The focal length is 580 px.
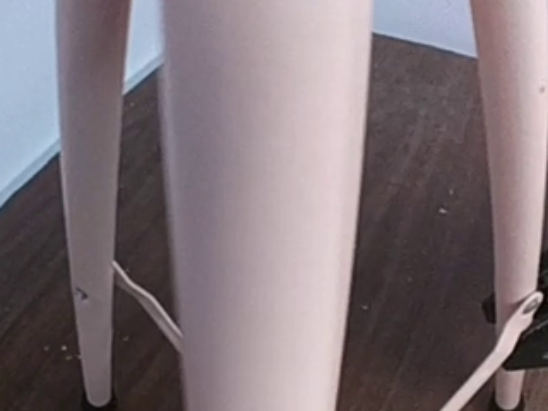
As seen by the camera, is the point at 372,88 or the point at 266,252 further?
the point at 372,88

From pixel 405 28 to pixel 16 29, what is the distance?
42.9 cm

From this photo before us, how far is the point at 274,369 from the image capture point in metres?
0.05

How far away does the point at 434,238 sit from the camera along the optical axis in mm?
386

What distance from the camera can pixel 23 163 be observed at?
473 mm

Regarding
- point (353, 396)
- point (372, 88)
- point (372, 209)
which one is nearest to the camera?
point (353, 396)

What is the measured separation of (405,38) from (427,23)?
60mm

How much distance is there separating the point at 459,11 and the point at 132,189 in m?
0.42

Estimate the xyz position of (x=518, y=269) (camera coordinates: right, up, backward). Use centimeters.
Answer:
(7.5, -1.8, -16.6)

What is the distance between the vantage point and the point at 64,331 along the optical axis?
34.0 centimetres

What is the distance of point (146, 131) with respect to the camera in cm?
49.2

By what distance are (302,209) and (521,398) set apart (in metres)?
0.30

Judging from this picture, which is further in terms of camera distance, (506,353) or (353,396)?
(353,396)

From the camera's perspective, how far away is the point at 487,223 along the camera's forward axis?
1.300 ft

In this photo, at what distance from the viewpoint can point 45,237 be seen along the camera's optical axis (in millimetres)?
403

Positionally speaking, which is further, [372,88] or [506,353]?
[372,88]

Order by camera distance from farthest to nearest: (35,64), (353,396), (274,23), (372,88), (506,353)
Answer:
(372,88) > (35,64) > (353,396) > (506,353) > (274,23)

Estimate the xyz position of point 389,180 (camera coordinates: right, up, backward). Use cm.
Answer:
(8.7, 2.0, -43.1)

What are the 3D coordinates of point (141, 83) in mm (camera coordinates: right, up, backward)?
(-129, 123, -555)

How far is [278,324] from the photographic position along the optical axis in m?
0.04

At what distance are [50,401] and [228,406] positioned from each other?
30.0 cm

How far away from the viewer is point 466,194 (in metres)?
0.42

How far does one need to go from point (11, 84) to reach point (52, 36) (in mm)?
60
